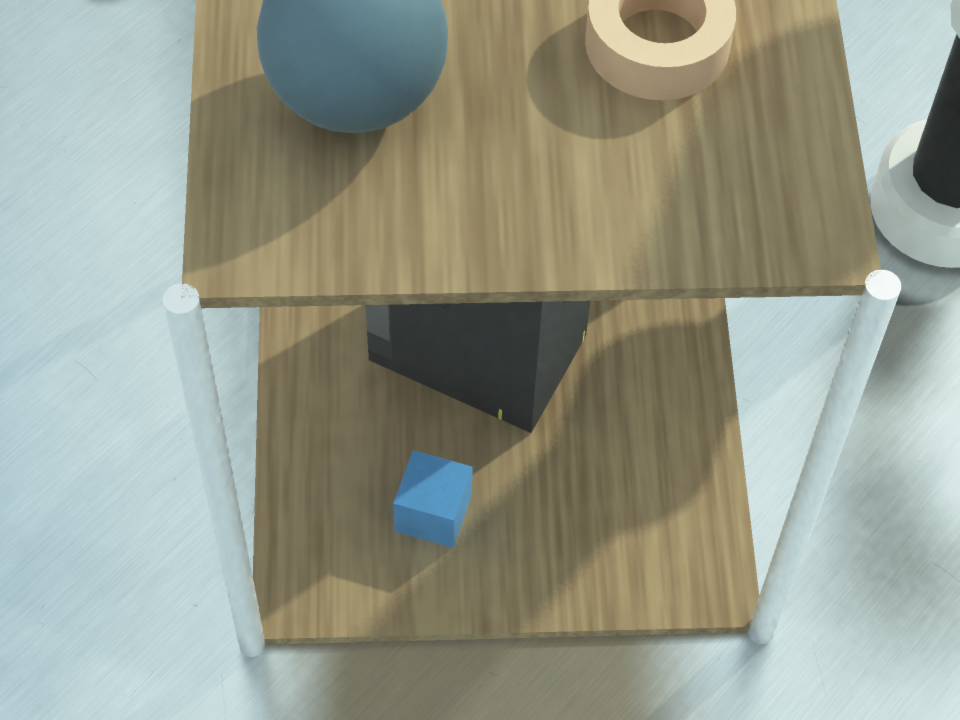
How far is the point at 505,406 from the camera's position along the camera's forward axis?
3.223ft

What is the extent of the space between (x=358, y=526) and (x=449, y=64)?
0.303m

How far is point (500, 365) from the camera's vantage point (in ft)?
3.123

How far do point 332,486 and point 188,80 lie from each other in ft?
0.892

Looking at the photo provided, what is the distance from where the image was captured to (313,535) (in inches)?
37.88

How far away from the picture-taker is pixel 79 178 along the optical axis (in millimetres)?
1076

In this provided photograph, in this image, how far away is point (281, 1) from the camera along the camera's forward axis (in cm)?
67.3

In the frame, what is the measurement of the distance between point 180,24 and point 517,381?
326mm

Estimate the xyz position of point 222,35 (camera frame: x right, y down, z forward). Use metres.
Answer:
(-0.095, -0.120, 0.739)

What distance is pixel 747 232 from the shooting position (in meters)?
0.697

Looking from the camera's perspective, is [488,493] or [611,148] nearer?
[611,148]

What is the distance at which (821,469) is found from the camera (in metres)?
0.792

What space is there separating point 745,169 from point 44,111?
0.516m

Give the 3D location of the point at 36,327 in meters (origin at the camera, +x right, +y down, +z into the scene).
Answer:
(-0.228, -0.017, 1.027)

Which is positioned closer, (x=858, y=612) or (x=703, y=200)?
(x=703, y=200)

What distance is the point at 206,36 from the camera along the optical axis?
73.8 cm

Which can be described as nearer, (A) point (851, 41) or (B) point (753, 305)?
(B) point (753, 305)
